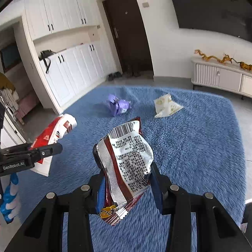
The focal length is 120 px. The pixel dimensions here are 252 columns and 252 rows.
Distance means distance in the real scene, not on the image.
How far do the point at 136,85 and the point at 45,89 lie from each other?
1.382 metres

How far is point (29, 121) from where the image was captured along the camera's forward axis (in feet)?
6.954

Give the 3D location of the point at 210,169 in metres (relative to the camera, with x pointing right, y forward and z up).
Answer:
(0.139, 0.149, -0.068)

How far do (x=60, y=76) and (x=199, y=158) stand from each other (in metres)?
1.958

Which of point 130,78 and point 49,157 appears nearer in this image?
point 49,157

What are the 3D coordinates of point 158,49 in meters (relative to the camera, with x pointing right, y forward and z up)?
(0.443, 1.361, 1.075)

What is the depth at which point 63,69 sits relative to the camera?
152.7cm

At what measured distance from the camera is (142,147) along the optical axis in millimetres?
113

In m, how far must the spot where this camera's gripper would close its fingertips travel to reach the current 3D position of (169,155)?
0.099

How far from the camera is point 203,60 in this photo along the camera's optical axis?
98.6 centimetres

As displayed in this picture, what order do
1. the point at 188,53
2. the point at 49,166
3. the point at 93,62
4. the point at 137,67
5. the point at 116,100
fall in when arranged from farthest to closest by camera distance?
1. the point at 137,67
2. the point at 93,62
3. the point at 188,53
4. the point at 116,100
5. the point at 49,166

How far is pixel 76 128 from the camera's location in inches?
13.27

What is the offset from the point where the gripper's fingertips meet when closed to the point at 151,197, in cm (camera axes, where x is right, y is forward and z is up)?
(3.1, 2.1, -5.7)

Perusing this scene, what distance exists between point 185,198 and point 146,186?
41mm

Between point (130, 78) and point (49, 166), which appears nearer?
point (49, 166)

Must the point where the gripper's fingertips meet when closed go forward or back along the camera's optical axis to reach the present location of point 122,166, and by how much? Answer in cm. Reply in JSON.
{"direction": "back", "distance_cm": 2.6}

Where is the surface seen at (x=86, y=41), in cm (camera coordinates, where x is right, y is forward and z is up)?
(-85.1, 195.1, 180.5)

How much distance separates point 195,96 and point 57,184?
1.435 feet

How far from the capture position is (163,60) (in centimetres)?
144.6

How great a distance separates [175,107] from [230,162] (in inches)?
6.48

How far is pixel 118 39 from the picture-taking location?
6.805 feet

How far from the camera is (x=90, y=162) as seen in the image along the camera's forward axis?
22.7cm

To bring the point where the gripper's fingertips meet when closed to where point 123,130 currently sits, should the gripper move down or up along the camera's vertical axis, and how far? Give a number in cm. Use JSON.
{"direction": "up", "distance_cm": 4.1}

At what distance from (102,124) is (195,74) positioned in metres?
1.291

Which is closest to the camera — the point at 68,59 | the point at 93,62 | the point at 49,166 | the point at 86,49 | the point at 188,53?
the point at 49,166

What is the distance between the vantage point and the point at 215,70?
92.7 centimetres

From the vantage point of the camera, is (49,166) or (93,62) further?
(93,62)
